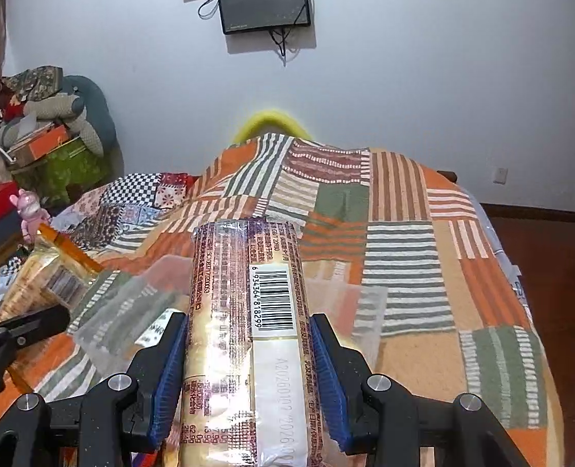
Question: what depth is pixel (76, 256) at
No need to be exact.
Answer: around 17 centimeters

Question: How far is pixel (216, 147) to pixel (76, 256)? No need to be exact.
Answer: around 151 centimeters

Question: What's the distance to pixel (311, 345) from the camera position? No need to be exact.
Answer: around 10 centimeters

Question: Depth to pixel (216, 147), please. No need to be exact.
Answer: around 159 centimeters

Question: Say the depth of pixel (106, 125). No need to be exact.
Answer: around 144 centimeters

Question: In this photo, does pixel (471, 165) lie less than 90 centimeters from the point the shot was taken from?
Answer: no

